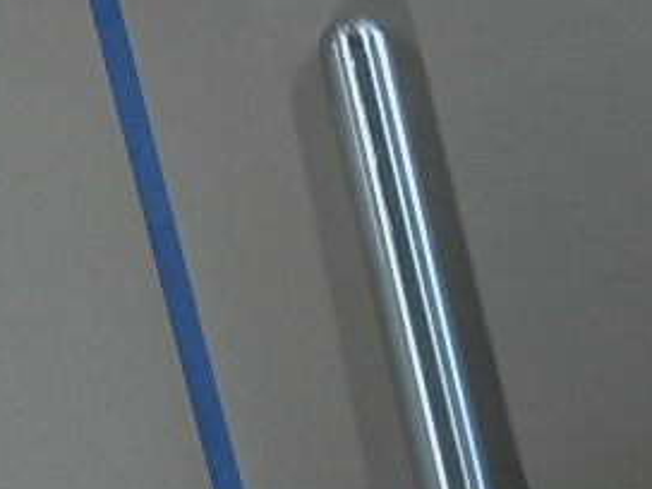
Please determine how far apart point 305,216 and point 605,279 are.
[a] 7 centimeters [b] 10 centimeters
b
Please determine how far apart point 485,15 and point 257,106 are.
[a] 8 centimeters [b] 5 centimeters
a
Please determine how far apart point 559,353 and point 1,152 are.
[a] 65 centimeters [b] 44 centimeters [c] 20 centimeters [d] 30 centimeters
c
Where along the depth axis is point 485,15, counting from the camera?
[a] 160 centimeters [b] 38 centimeters [c] 78 centimeters
b
Is point 605,279 out past 20 centimeters from the camera?
[a] No [b] Yes
b
Tell me the distance between the camera and point 559,353.
[a] 69 centimeters [b] 39 centimeters [c] 23 centimeters
b
Where along the depth axis is point 370,471, counting from the camera?
[a] 39 centimeters [b] 64 centimeters
a
